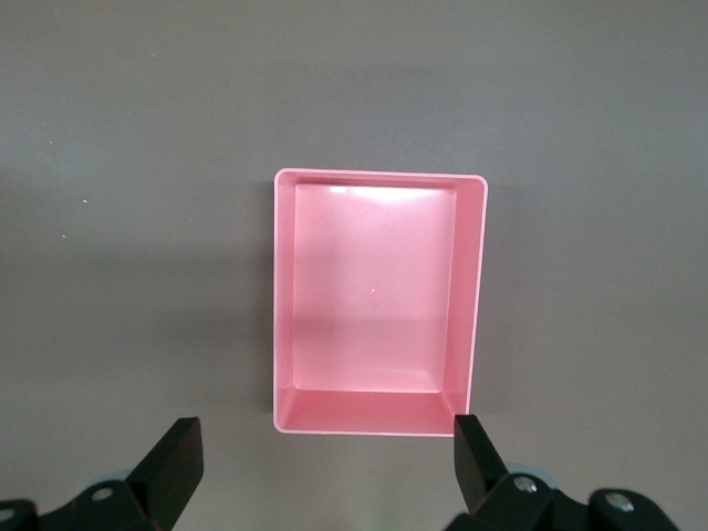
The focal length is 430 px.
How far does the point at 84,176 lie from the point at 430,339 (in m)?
0.528

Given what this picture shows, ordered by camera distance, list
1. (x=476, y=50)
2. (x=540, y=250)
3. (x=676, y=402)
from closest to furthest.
(x=476, y=50), (x=540, y=250), (x=676, y=402)

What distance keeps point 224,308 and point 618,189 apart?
57.3 centimetres

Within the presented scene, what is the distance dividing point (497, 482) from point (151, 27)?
0.643 metres

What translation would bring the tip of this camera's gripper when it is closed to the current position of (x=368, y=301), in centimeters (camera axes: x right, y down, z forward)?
(2.8, -1.2, 44.2)

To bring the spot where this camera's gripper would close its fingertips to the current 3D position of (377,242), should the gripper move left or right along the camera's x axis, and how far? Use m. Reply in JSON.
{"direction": "right", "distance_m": 0.040}

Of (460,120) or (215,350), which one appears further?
(215,350)

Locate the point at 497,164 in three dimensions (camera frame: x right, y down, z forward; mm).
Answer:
(190, -139, 577)

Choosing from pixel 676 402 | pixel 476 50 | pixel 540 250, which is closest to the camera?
pixel 476 50

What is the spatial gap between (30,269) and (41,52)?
28.9cm

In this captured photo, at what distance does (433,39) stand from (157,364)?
58.9 cm

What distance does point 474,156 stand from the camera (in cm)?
57.5

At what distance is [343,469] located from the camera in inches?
25.60

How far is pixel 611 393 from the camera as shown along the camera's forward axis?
634mm

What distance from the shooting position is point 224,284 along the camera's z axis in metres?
0.601

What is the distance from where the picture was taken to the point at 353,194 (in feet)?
1.906

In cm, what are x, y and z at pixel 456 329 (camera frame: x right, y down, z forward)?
(13.4, 8.3, 57.4)

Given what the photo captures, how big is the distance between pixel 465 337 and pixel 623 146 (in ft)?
1.115

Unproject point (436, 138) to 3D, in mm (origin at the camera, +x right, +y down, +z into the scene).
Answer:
(107, -172, 571)

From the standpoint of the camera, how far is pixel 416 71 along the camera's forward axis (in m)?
0.557

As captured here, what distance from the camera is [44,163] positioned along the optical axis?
57.2 centimetres

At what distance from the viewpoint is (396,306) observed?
23.89 inches

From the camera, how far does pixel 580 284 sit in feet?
1.986

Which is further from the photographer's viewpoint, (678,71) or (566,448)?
(566,448)

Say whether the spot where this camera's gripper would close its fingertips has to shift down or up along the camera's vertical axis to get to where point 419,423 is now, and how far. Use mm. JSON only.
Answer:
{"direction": "down", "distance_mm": 142}

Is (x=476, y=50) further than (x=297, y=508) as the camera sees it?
No

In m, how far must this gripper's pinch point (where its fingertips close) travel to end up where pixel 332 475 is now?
0.552
